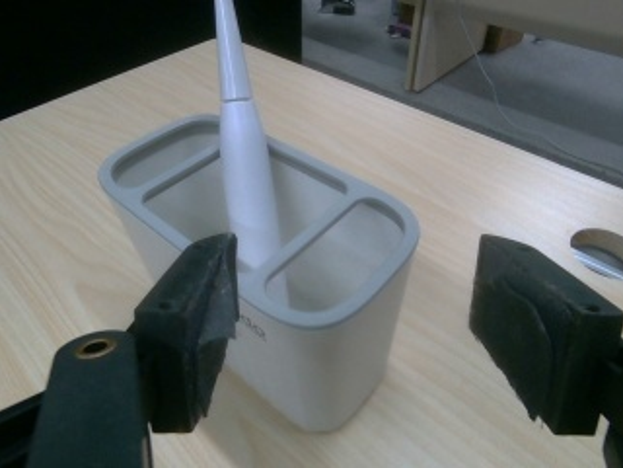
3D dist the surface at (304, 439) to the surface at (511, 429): 0.11 m
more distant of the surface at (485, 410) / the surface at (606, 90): the surface at (606, 90)
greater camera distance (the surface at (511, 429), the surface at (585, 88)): the surface at (585, 88)
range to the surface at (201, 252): 0.09 m
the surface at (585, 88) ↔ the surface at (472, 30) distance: 0.56 m
